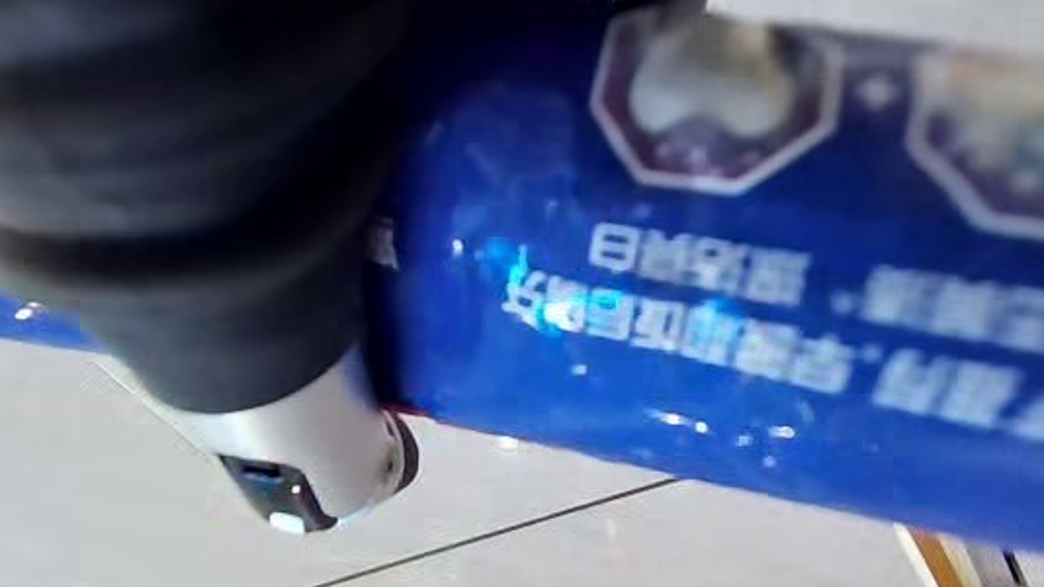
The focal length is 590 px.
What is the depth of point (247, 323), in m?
0.064
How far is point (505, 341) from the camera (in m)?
0.075
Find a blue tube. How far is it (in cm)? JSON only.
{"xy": [818, 308], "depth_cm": 6.2}
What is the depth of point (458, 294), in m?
0.075
